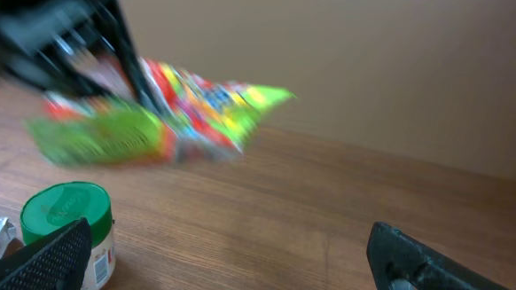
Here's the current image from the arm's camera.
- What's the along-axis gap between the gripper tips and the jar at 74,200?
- Looks like 118 millimetres.
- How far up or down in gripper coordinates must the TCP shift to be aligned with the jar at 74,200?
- Move 81 millimetres down.
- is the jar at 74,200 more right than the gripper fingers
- No
